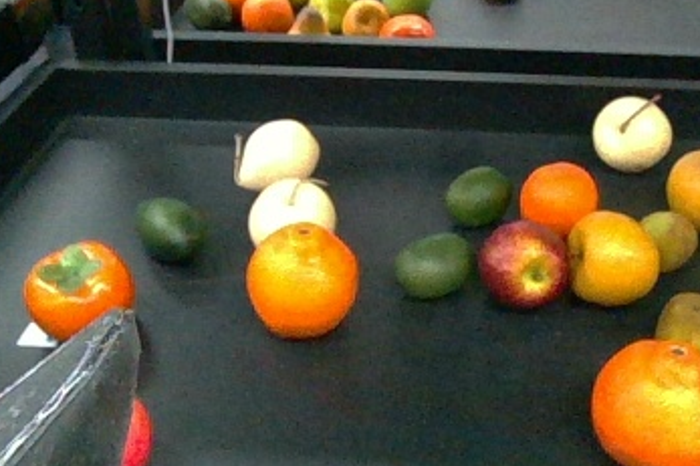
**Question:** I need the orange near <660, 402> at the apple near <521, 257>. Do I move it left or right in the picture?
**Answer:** left

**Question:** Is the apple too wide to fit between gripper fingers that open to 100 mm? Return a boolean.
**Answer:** false

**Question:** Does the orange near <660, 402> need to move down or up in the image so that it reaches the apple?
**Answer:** up

